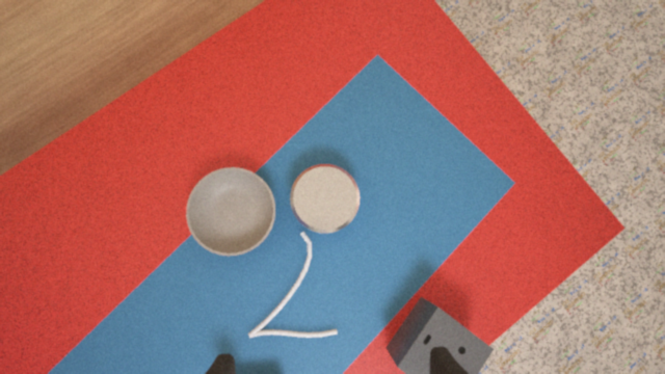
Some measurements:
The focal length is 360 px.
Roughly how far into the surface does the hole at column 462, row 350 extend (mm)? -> 7 millimetres
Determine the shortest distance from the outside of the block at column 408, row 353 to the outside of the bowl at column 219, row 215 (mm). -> 200 millimetres
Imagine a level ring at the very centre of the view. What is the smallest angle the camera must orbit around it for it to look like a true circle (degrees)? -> 8 degrees
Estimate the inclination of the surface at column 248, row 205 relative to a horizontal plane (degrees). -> 0 degrees
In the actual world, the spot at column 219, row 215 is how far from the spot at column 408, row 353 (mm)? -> 276 millimetres
